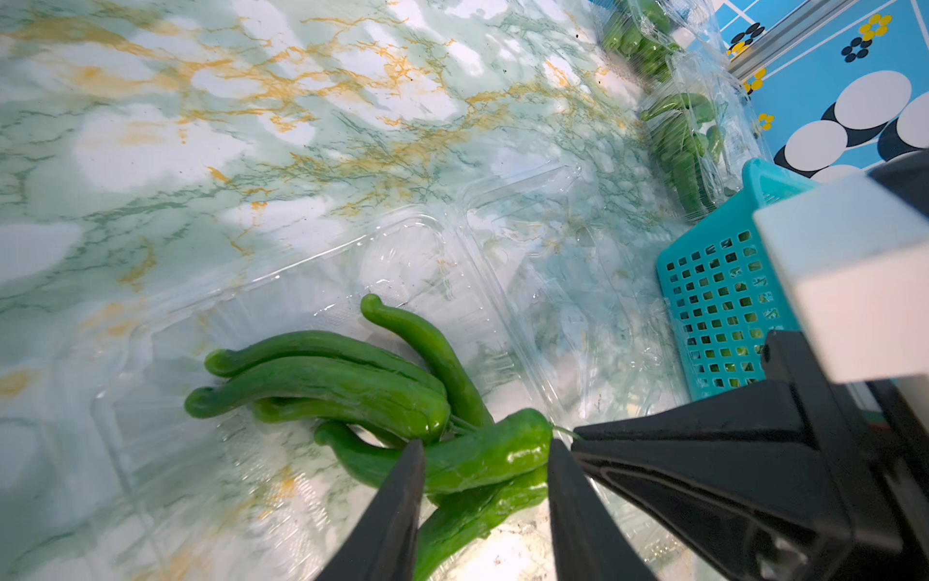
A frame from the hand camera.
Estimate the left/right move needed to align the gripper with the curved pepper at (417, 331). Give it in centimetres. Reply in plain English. Taken left-right from the claw, the curved pepper at (417, 331) is located 3.3 centimetres left.
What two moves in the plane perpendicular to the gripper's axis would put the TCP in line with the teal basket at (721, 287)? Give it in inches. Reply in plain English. In gripper coordinates, pointing the fingers straight at the teal basket at (721, 287) calls for a shift of 7.6 inches right and 1.6 inches down.
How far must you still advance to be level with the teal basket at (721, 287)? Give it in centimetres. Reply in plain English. Moving straight along its axis, the tool tip reaches the level of the teal basket at (721, 287) after 16.5 centimetres.
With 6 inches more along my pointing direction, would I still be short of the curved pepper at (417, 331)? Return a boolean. false
